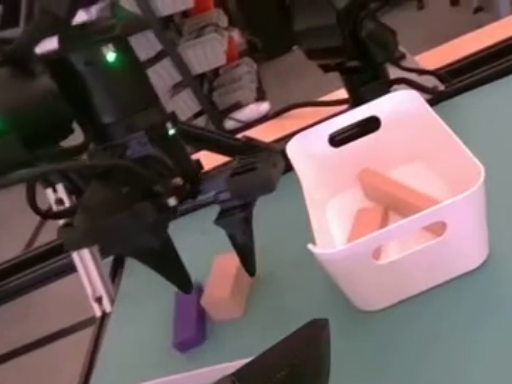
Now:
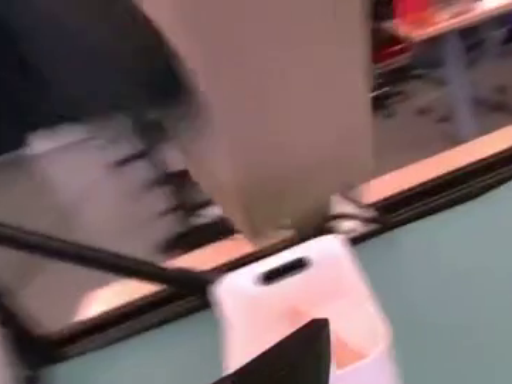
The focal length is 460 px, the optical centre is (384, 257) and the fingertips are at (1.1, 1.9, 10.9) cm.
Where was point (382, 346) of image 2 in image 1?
[480, 180]
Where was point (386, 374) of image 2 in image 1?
[480, 212]
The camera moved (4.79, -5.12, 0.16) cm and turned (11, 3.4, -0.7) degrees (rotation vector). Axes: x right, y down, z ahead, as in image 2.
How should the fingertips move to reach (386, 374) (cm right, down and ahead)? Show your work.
Match in image 1: (480, 212)
Lens distortion: small
Corrected for the turn = (480, 212) rotated by (-11, -3.4, 0.7) degrees = (452, 302)
Parallax in y = 302 - 374 = -72 px
Pixels from centre = 302 - 257 = 45 px
Depth = (focal length * move down - pixels from centre * move ahead) / parallax = (460 * (-5.12) - 45 * 0.16) / (-72) = (-2355.2 - 7.2) / (-72) = -2362.4 / (-72) = 32.8 cm
Right of the camera = (x - centre x) * depth / focal length = (386 - 384) * 32.8 / 460 = 0.1 cm
Down from the camera = (y - centre y) * depth / focal length = (374 - 257) * 32.8 / 460 = 8.3 cm
From the fingertips = (right, down, depth) - fingertips = (0.1, 8.3, 32.8) - (1.1, 1.9, 10.9) = (-1.0, 6.4, 21.9) cm
Is that point where the fingertips would close? no
